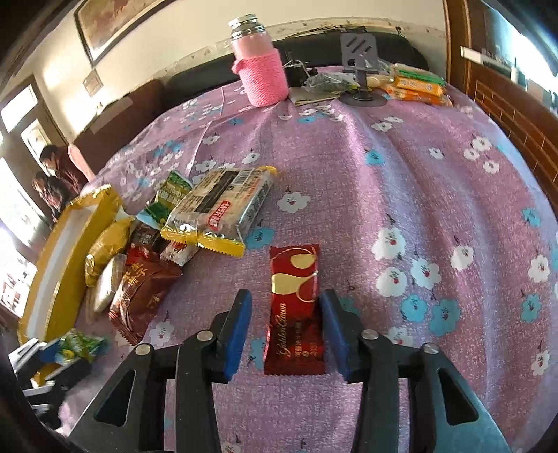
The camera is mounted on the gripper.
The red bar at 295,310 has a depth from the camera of 10.9 centimeters.
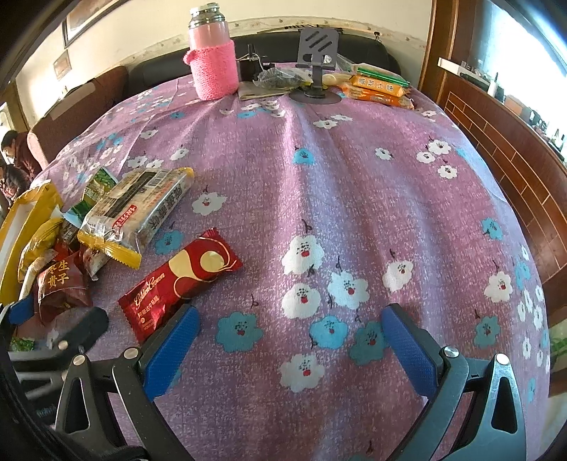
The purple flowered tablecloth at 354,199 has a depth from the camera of 14.8 centimeters.
